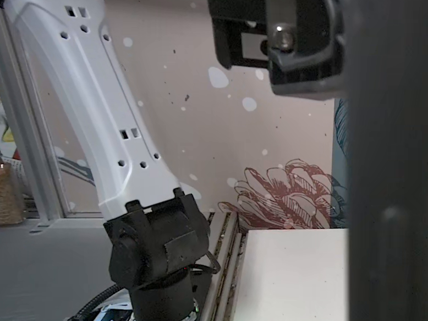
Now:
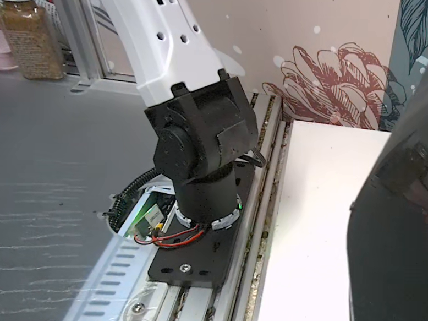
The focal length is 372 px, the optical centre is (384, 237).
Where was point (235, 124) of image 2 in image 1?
[184, 234]
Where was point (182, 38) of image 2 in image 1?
[142, 164]
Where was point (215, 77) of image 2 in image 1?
[170, 195]
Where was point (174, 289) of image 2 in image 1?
out of view
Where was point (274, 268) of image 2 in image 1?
out of view
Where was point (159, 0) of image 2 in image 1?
[124, 135]
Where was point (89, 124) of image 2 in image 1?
[47, 258]
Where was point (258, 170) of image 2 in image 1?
[215, 277]
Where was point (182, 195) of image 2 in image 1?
[137, 304]
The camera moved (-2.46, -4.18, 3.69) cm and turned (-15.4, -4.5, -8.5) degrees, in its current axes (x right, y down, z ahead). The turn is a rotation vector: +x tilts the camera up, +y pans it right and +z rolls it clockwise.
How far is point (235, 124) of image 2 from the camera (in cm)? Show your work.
In image 1: (184, 234)
Lens distortion: small, but non-square pixels can throw off triangulation
Estimated depth ~ 35.7 cm
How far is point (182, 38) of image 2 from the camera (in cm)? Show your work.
In image 1: (142, 164)
Lens distortion: small, but non-square pixels can throw off triangulation
Estimated depth ~ 31.3 cm
